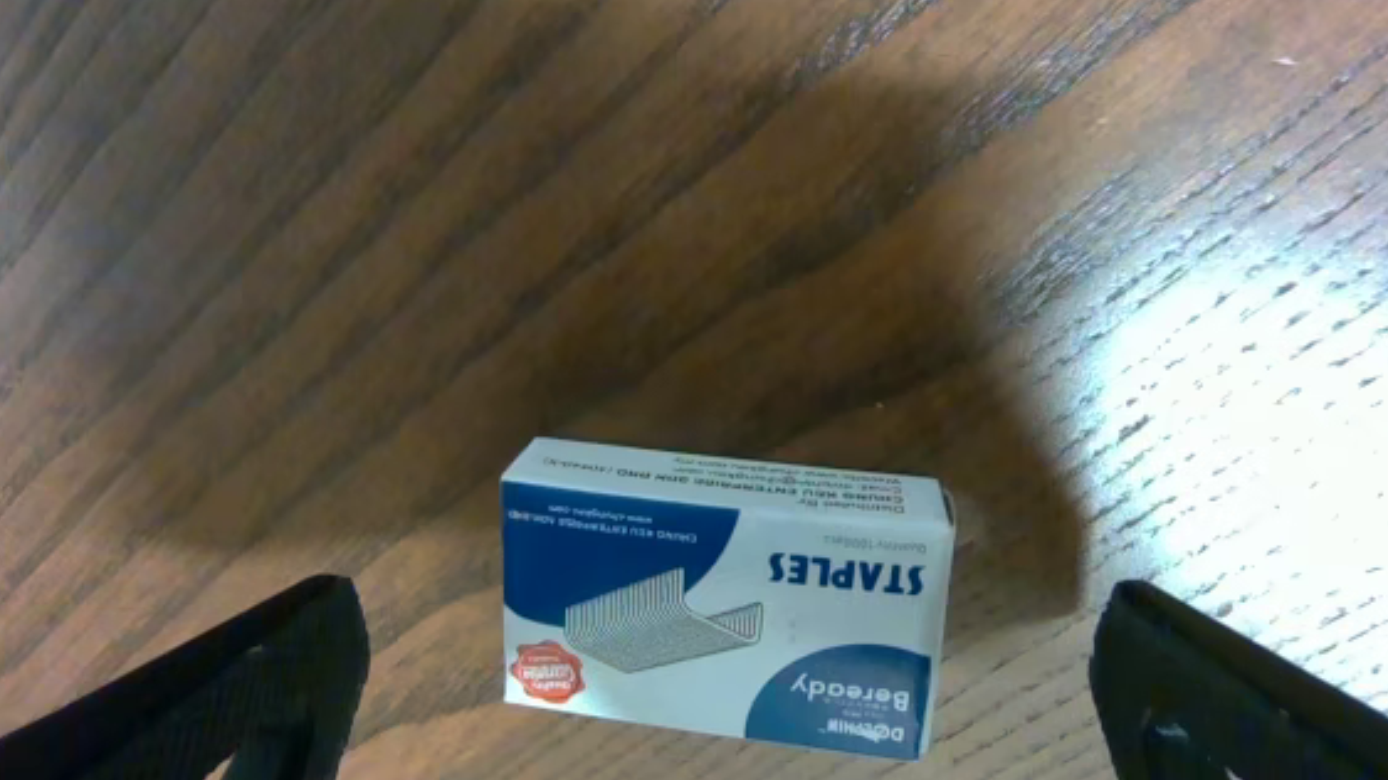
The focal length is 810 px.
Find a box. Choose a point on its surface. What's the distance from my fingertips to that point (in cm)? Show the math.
Where the fingertips would meet: pixel (713, 623), depth ~ 9.5 cm
Box: pixel (724, 583), depth ~ 9.0 cm
Ahead = object depth - fingertip depth = 9.0 - 9.5 = -0.5 cm
Right of the fingertips ~ 0.1 cm
Down from the fingertips ~ -0.6 cm
Total distance = sqrt(ahead**2 + right**2 + down**2) = sqrt((-0.5)**2 + 0.1**2 + (-0.6)**2) = 0.8 cm
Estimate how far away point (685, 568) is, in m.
0.091
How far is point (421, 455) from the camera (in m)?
0.108
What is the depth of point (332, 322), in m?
0.104
